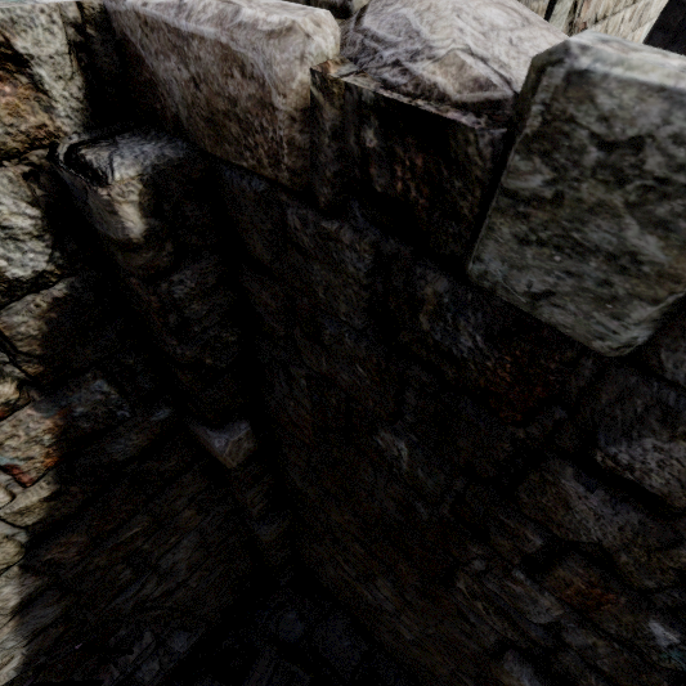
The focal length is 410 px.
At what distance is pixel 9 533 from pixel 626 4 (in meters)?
7.42

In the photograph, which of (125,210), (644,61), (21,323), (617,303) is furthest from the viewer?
(21,323)

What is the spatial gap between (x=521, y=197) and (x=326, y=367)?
1.11 m

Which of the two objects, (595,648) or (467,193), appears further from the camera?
(595,648)

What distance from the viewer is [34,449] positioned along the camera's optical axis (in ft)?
5.71

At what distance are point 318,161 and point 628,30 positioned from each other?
703cm

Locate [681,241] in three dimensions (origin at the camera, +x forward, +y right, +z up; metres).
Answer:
(0.65, 0.54, 0.16)

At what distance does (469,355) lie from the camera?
1.16 metres

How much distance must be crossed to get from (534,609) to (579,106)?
2.08 metres

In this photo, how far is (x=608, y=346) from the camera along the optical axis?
2.69ft

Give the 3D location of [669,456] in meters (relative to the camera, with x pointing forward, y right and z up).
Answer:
(0.94, 0.76, -0.26)

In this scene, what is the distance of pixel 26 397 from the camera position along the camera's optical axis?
160cm

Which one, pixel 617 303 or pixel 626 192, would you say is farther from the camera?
pixel 617 303

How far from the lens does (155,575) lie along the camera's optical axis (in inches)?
126

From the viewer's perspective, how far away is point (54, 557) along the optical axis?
2.16m

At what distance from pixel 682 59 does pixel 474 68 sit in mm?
337

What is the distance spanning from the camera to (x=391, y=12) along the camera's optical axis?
0.99 metres

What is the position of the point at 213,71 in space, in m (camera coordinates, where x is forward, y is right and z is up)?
(1.06, -0.32, 0.68)

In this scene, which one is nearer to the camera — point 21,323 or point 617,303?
point 617,303

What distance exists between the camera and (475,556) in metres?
1.93

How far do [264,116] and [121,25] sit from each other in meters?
0.56

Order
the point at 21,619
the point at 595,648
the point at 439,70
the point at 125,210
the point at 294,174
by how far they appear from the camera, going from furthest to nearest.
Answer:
the point at 21,619
the point at 595,648
the point at 125,210
the point at 294,174
the point at 439,70

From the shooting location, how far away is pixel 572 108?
25.5 inches
